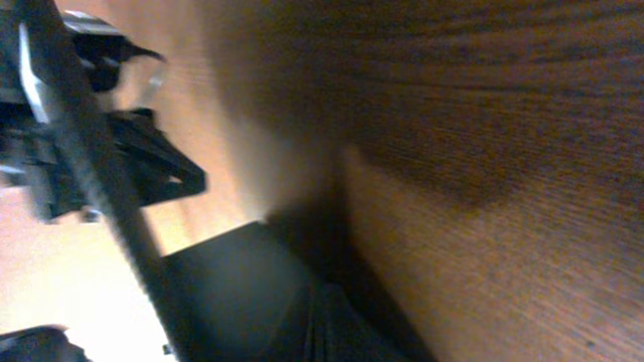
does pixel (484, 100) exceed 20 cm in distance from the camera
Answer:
No.
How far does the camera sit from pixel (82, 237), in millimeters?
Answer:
822 mm from the camera.
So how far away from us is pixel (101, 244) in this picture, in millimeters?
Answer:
Roughly 849 mm from the viewpoint.
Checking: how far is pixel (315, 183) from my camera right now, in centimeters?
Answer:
18.9 cm.
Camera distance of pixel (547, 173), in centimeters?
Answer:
Estimated at 8.2 cm.
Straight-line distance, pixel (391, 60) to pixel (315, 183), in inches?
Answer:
roughly 3.7 in
